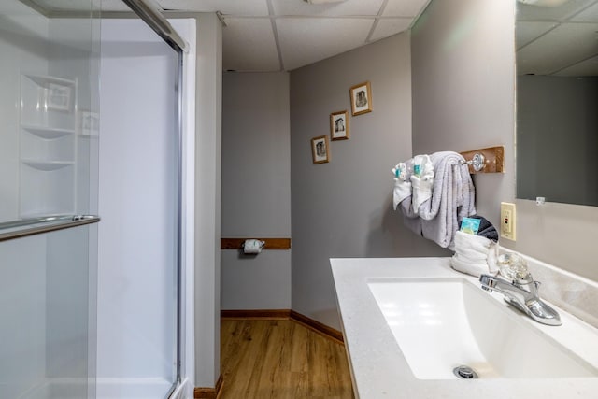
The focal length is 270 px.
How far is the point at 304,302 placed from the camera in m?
2.33

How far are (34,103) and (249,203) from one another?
1510 mm

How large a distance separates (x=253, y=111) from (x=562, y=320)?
2350mm

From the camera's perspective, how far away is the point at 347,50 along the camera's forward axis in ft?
6.63

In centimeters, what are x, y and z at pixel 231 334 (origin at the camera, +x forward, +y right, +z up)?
(222, -55, -111)

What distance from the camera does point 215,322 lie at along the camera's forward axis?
5.20 ft

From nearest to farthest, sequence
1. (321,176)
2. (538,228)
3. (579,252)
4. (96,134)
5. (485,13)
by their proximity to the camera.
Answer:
1. (579,252)
2. (538,228)
3. (485,13)
4. (96,134)
5. (321,176)

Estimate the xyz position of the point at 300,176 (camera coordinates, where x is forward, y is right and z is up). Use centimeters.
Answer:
(237, 1, 20)

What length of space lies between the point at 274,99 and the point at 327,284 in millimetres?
1662

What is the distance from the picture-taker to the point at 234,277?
8.14 feet

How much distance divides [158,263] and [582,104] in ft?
6.19

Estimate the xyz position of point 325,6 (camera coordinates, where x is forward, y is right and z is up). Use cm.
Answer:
(151, 15, 107)

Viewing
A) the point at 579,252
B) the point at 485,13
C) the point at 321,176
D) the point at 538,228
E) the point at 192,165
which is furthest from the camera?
the point at 321,176

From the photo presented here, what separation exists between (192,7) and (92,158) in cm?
99

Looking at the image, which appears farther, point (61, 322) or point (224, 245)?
point (224, 245)

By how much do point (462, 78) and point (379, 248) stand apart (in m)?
1.12

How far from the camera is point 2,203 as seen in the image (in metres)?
1.22

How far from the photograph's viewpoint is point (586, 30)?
668 mm

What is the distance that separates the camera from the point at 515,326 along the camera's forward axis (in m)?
0.66

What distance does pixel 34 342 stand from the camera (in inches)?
55.5

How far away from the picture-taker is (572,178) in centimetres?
68

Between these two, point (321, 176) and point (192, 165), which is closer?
point (192, 165)

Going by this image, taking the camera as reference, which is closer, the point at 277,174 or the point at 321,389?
the point at 321,389
